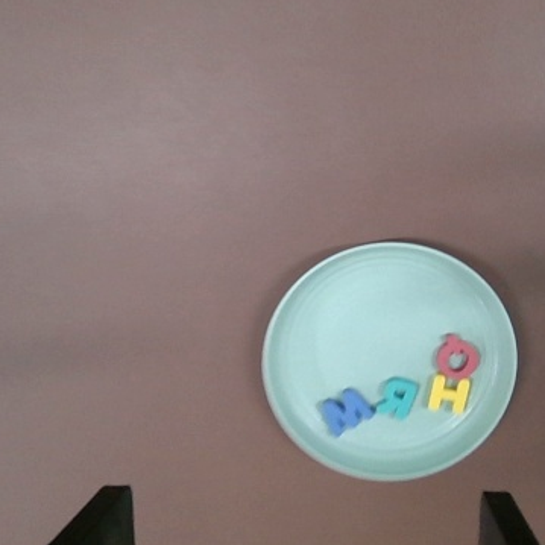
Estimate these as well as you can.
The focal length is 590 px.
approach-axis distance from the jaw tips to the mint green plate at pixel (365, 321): 32 centimeters.
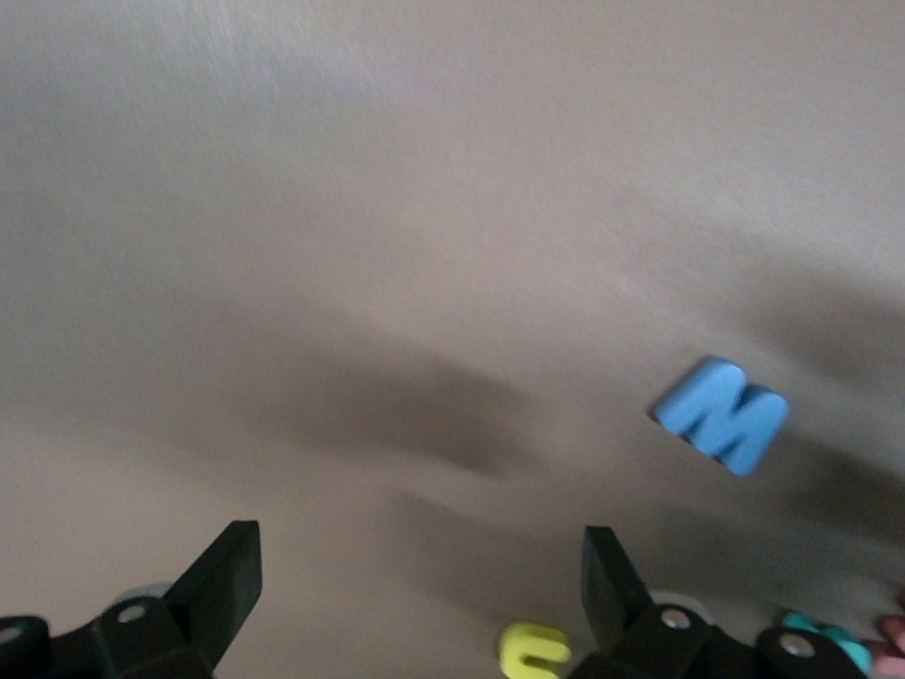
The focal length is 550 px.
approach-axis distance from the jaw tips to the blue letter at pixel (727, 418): 3 centimeters.
